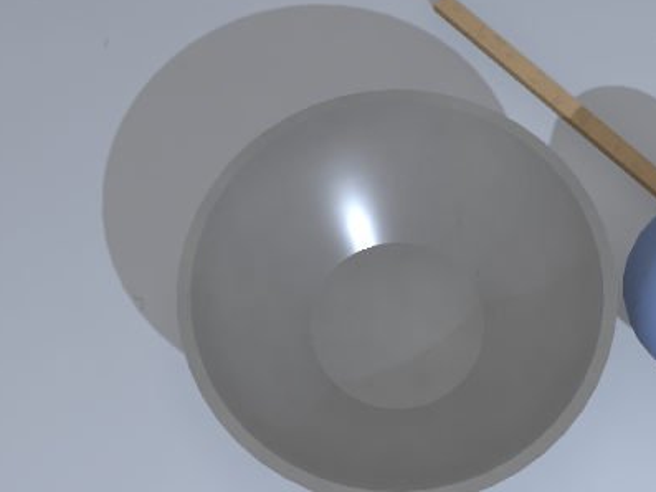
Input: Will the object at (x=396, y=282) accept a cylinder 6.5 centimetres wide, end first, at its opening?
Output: yes
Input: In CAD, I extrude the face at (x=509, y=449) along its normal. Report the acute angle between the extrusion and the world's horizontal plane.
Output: 29°
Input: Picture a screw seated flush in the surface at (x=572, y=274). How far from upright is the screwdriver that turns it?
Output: 54°
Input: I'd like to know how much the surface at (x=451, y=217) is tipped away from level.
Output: 43°
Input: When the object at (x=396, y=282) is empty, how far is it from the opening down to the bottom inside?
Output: 4.5 centimetres
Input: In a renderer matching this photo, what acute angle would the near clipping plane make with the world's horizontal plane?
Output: 22°
